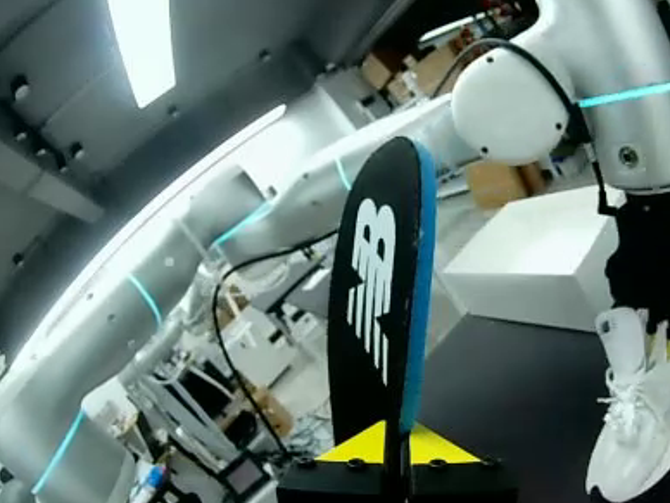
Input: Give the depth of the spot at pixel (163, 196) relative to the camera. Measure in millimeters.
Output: 4448
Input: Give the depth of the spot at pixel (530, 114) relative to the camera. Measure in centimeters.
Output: 23.4
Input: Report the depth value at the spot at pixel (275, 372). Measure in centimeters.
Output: 378.1
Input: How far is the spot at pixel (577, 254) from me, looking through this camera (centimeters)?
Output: 50.8
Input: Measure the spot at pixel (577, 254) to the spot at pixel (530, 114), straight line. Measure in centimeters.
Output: 38.9
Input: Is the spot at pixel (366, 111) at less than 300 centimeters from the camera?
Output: Nope
